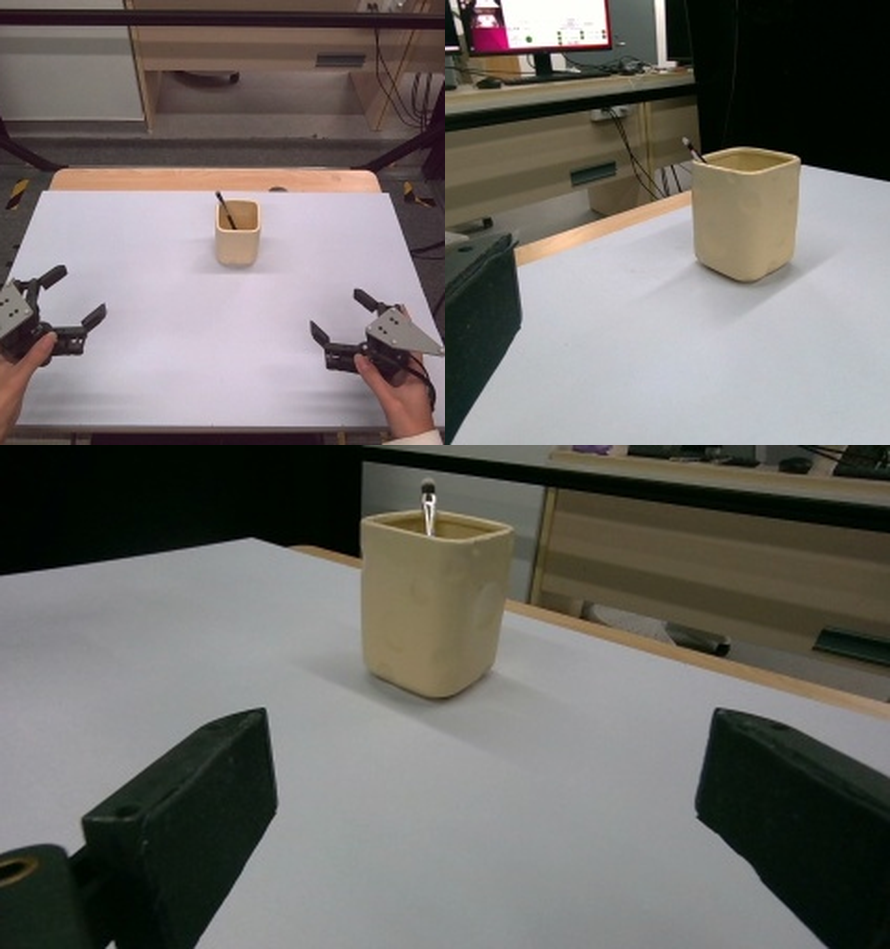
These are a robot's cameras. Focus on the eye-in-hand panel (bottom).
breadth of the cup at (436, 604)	9 cm
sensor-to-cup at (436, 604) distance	27 cm
